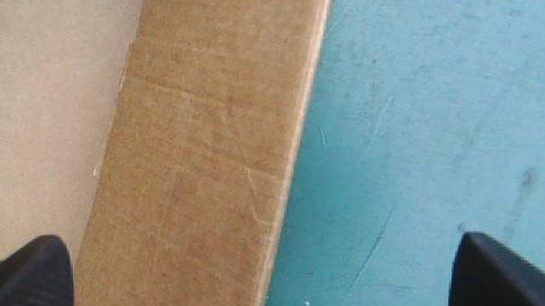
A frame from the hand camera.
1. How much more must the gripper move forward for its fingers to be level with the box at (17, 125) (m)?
about 0.17 metres
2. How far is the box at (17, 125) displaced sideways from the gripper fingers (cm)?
left: 11 centimetres
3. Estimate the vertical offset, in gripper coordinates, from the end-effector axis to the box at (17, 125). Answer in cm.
down: 3 centimetres
